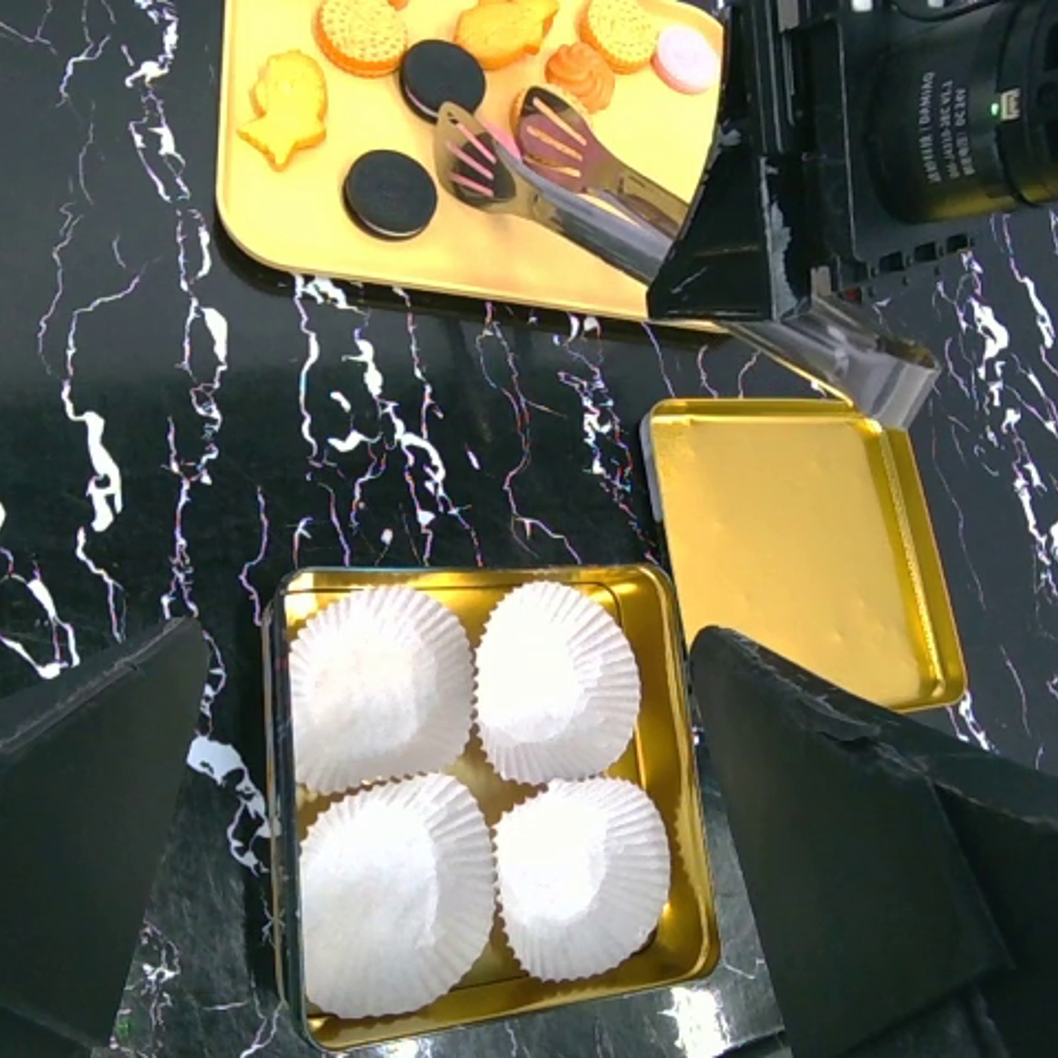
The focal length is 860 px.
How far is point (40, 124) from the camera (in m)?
0.389
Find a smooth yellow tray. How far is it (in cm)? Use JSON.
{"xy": [287, 219], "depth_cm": 41.3}
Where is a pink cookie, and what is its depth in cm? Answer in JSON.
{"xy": [688, 65], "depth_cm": 51.7}
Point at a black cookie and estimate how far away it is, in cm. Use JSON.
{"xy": [439, 71], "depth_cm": 45.0}
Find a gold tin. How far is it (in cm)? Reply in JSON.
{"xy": [635, 594], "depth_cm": 38.8}
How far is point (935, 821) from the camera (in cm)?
7.7
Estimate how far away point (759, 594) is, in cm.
45.1
